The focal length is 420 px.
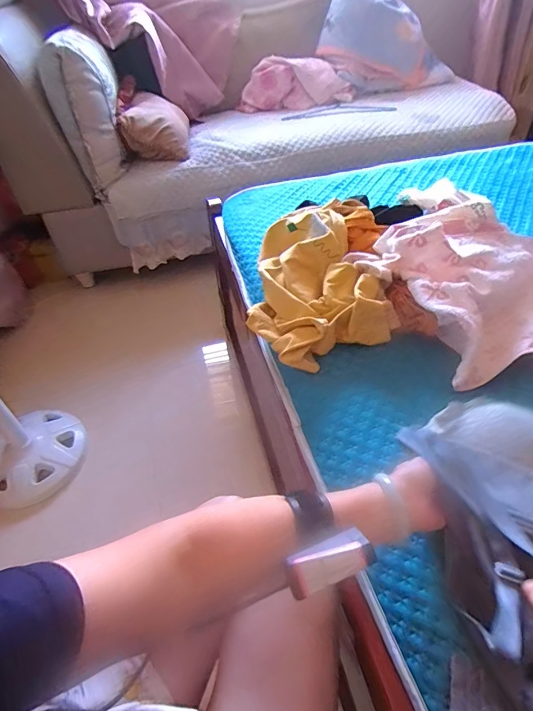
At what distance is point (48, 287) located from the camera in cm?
153.5

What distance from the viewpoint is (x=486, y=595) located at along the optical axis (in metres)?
0.403

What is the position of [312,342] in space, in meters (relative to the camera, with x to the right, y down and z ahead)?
(0.070, -0.020, 0.634)

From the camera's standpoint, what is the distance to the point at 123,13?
1.411 m

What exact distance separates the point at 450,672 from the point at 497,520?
0.144 metres

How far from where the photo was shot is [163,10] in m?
1.541

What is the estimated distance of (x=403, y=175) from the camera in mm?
1124

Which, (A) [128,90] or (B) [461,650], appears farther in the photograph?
(A) [128,90]

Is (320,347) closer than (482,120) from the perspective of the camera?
Yes

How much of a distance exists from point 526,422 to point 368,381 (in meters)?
0.212

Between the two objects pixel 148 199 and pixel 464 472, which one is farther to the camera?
pixel 148 199

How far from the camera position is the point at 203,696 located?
1.524 ft

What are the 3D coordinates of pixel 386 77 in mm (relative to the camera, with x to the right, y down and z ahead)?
(505, -1168, 1773)

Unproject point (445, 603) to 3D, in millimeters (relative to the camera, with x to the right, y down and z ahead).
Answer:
(178, 247, 420)

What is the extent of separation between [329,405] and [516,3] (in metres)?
2.291

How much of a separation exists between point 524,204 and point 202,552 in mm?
1070

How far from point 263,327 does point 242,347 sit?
53.9 centimetres

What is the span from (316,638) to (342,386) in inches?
12.56

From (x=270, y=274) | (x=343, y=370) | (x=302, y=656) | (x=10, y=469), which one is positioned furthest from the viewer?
(x=10, y=469)

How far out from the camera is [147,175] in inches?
55.64

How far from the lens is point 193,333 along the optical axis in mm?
1590

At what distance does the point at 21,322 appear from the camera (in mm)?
1424

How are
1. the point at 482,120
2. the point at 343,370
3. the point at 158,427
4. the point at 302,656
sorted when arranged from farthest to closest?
the point at 482,120
the point at 158,427
the point at 343,370
the point at 302,656
